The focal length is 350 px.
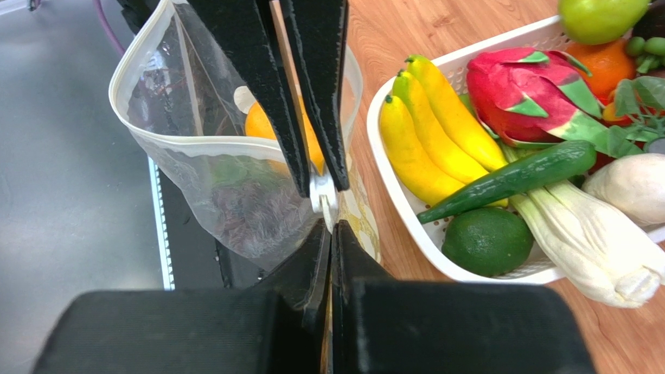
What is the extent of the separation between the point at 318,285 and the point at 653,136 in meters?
0.352

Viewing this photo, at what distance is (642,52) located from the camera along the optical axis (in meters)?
0.345

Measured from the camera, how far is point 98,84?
0.525 metres

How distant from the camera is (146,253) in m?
0.411

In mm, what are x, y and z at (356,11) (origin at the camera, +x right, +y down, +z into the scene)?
(37, -268, 532)

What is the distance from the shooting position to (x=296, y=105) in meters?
0.111

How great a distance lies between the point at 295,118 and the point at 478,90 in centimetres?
31.0

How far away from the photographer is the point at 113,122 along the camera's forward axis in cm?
49.2

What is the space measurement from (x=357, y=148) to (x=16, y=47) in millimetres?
607

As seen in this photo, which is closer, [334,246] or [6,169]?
[334,246]

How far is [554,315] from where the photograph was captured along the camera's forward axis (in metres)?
0.032

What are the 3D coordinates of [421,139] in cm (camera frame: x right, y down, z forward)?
(8.6, -4.6, 34.1)

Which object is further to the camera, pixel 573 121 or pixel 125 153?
pixel 125 153

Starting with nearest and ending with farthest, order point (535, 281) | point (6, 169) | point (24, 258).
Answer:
point (535, 281), point (24, 258), point (6, 169)

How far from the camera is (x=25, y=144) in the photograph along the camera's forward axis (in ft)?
1.623

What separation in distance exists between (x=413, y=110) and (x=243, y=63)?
0.800 ft

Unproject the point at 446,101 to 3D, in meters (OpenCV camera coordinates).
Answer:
(0.114, -0.086, 0.350)

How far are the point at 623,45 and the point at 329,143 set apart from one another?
40.6 centimetres

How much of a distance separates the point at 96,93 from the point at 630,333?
28.39 inches

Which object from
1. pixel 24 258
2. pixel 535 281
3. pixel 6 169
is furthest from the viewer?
pixel 6 169

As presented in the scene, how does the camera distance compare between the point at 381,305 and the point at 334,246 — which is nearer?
the point at 381,305

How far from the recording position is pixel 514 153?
37.5 centimetres

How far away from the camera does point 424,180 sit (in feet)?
1.135
